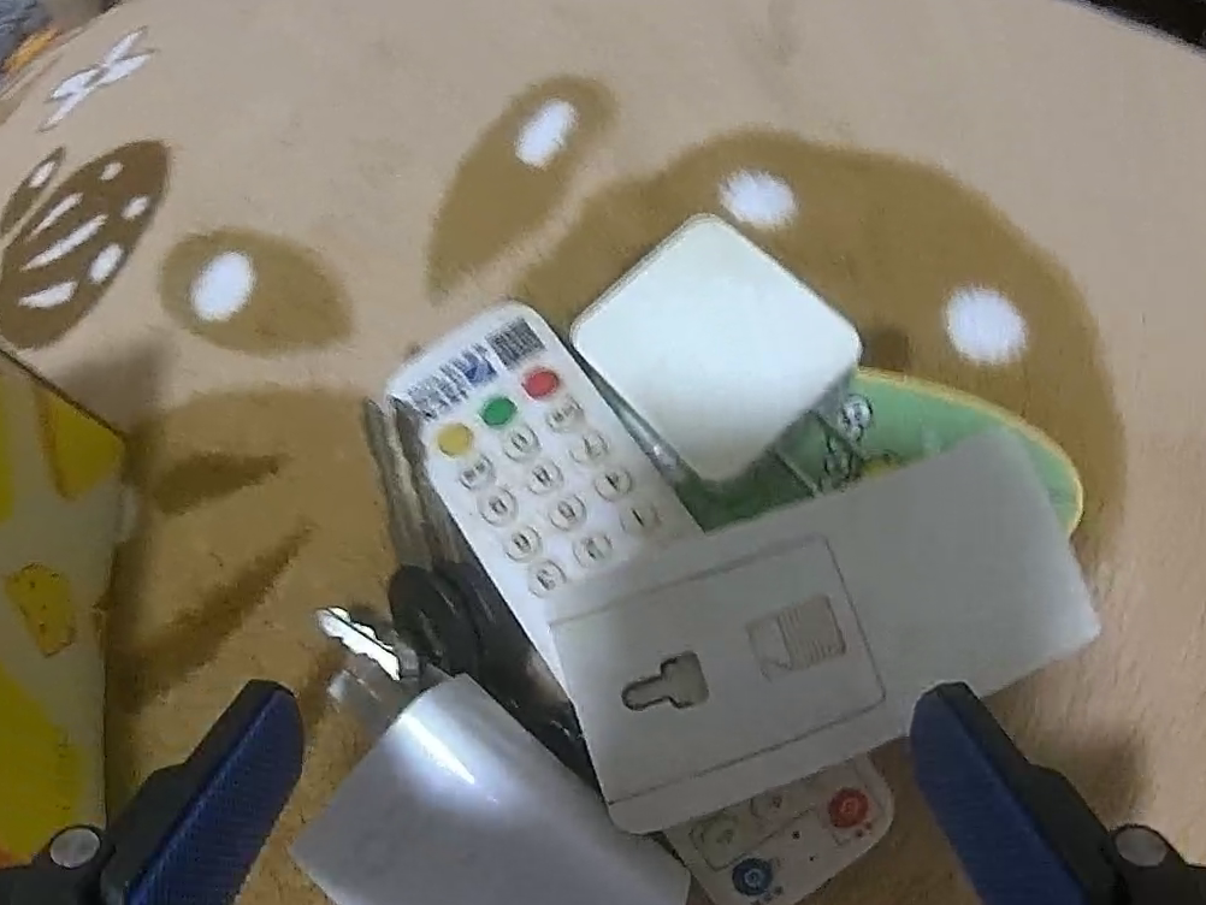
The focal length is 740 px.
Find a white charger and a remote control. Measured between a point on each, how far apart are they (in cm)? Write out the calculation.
White charger: at (713, 342), depth ~ 15.1 cm
Remote control: at (551, 495), depth ~ 15.5 cm
Gap in the image plane ~ 4.6 cm
Depth gap = 15.5 - 15.1 = 0.4 cm
Straight-line distance = sqrt(gap in the image plane**2 + depth gap**2) = sqrt(4.6**2 + 0.4**2) = 4.6 cm
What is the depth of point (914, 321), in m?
0.172
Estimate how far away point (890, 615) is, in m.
0.126
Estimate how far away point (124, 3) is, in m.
0.408
